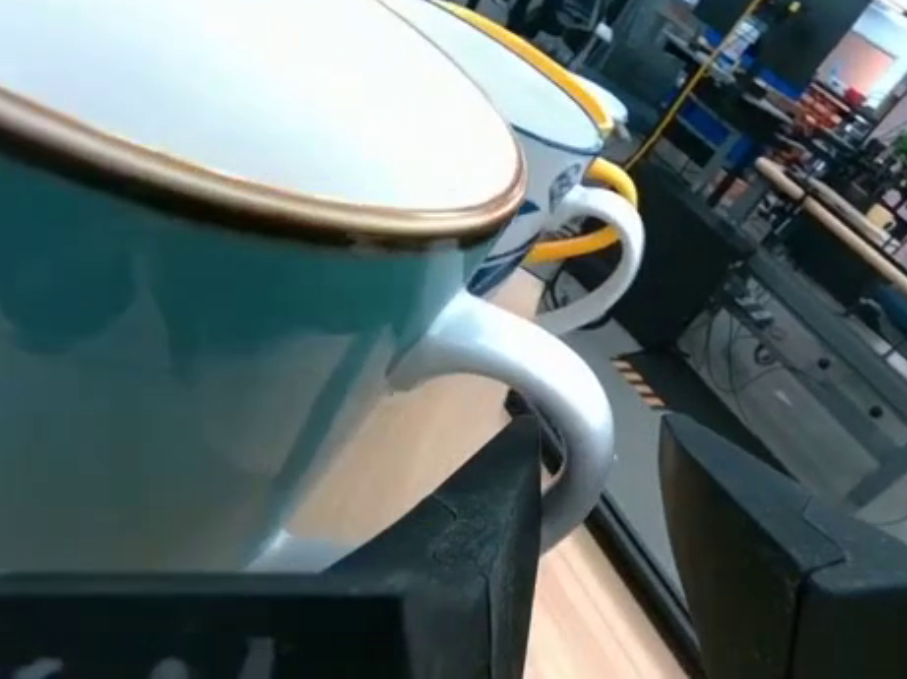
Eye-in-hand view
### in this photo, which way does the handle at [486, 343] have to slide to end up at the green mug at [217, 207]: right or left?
left

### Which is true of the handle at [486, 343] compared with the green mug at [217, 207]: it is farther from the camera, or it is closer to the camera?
farther

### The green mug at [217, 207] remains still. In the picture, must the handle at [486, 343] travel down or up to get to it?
up

